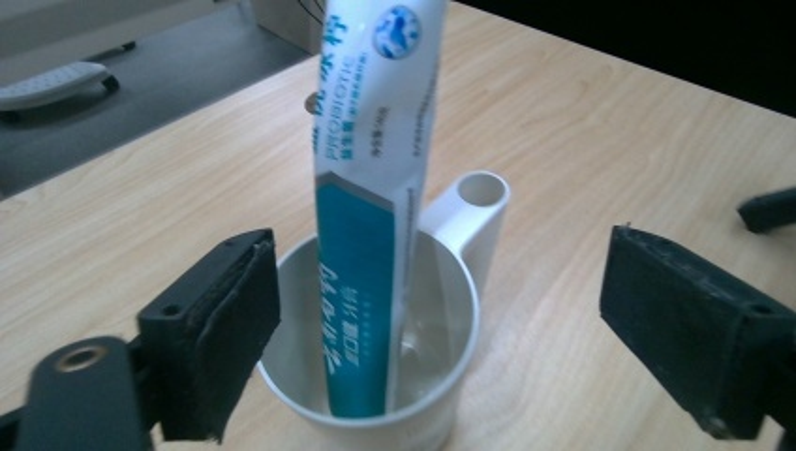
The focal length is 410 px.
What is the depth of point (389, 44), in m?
0.103
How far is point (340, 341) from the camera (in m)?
0.149
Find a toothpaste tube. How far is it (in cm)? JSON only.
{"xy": [382, 34], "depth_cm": 10.3}
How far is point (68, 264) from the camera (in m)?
0.277
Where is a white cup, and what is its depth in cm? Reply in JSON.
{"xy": [462, 217], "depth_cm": 15.5}
